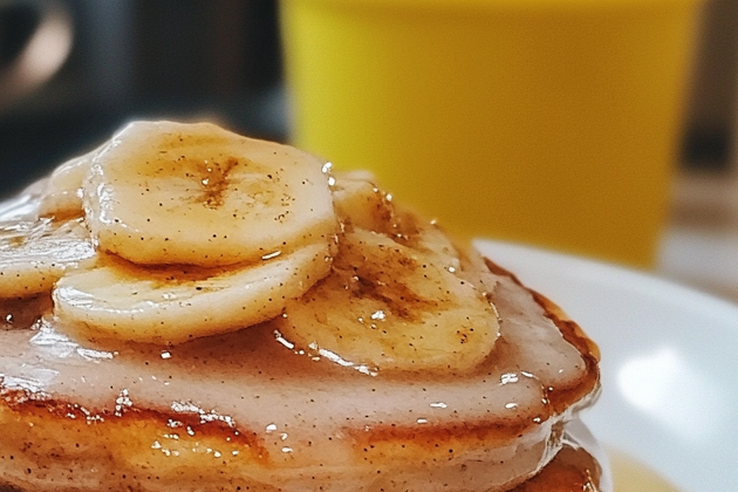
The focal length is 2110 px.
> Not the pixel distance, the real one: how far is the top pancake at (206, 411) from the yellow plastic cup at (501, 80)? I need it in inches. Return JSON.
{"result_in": 9.4}
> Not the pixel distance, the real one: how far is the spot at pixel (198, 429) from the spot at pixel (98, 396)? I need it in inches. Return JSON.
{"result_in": 0.5}
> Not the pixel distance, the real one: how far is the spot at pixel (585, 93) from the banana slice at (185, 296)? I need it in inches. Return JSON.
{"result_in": 9.3}
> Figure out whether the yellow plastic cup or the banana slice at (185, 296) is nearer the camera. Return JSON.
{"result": "banana slice"}
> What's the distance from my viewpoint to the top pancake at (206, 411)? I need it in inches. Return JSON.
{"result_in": 10.4}
